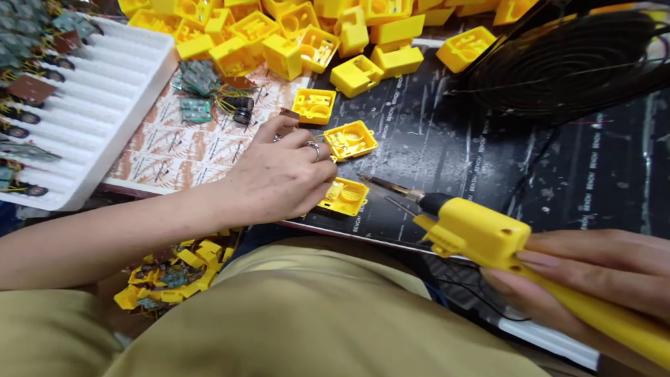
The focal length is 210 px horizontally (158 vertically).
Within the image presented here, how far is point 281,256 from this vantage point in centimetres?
28.6

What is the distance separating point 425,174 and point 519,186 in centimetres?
9.2

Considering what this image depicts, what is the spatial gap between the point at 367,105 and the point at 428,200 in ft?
0.60

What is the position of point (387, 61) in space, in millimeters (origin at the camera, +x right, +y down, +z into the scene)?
(56, -190, 264)

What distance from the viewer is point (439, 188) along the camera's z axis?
0.26 metres

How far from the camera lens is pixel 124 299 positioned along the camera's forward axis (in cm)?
36.9

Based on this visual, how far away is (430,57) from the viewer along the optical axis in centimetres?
29.5

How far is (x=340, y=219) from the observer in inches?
9.52

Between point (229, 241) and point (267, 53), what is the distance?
46.0 cm

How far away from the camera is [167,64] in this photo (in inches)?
9.06

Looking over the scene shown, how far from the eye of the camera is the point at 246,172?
0.15 metres

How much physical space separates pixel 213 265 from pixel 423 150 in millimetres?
453

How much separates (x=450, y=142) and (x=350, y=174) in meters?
0.12

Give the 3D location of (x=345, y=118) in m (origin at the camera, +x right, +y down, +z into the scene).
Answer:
(0.009, -0.111, 0.266)

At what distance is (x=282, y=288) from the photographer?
179 millimetres

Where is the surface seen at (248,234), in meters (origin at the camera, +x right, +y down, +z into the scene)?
(-0.183, 0.129, 0.417)

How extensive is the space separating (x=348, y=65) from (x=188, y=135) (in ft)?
0.73

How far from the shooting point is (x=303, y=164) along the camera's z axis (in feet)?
0.50
